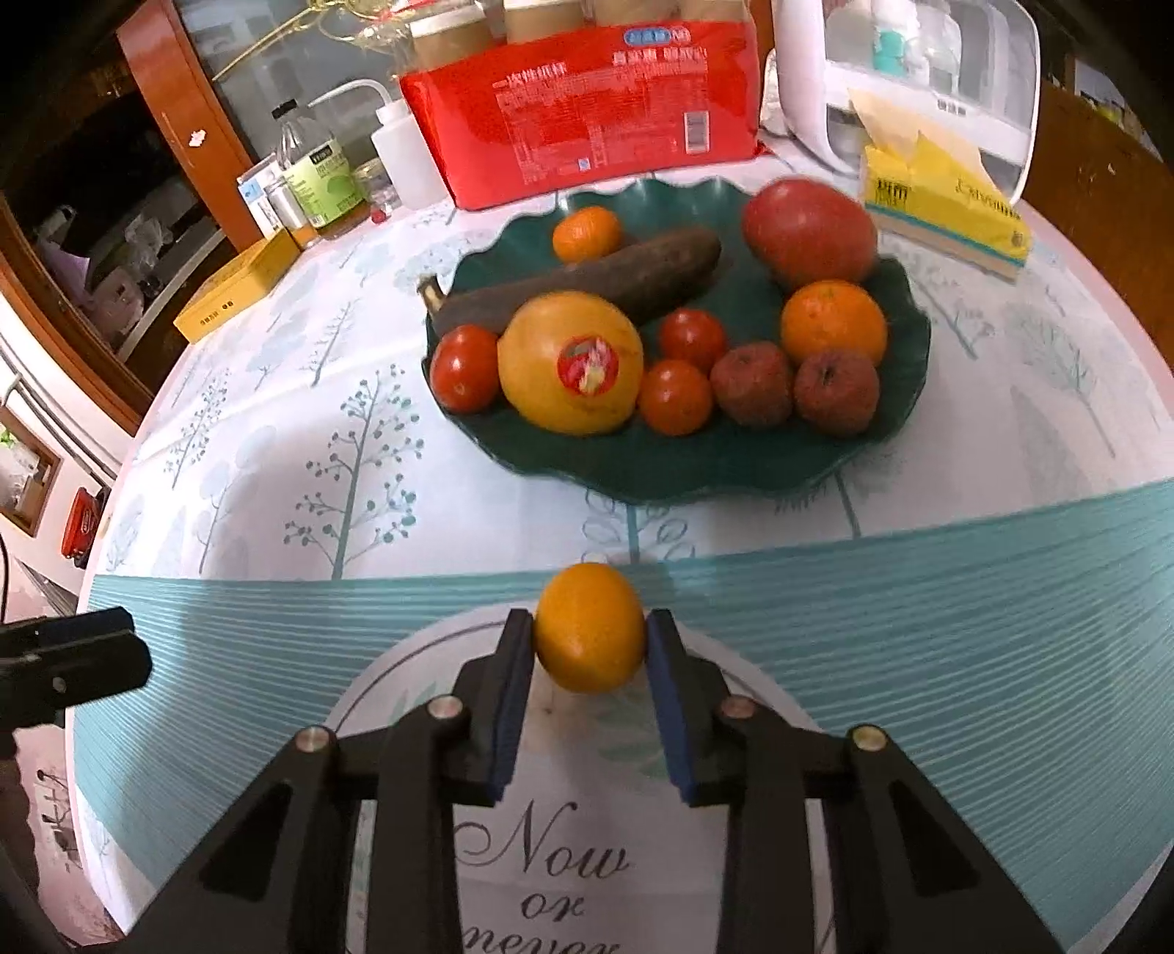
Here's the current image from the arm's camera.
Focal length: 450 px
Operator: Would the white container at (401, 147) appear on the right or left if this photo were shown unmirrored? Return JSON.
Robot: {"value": "left"}
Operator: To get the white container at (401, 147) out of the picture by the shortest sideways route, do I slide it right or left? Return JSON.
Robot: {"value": "left"}
